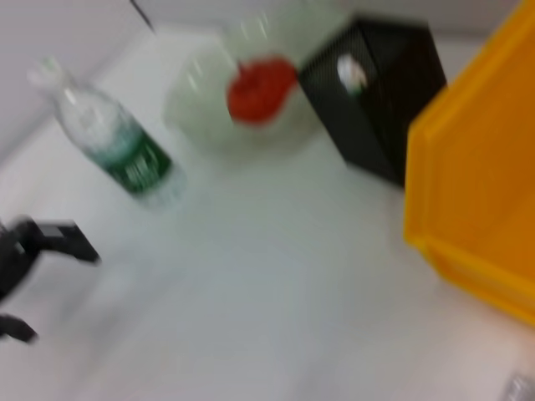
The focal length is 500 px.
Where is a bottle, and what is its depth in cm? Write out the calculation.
Position in the image: (104, 131)
Endpoints: (84, 153), (127, 111)
Apparent span = sqrt((127 - 84)^2 + (153 - 111)^2) = 60 px
True span ≈ 5.6 cm
Depth = focal length * true span / apparent span = 500 * 5.6 / 60 = 46.7 cm
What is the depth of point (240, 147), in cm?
54.0
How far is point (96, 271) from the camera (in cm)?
51.6
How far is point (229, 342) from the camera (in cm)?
38.2
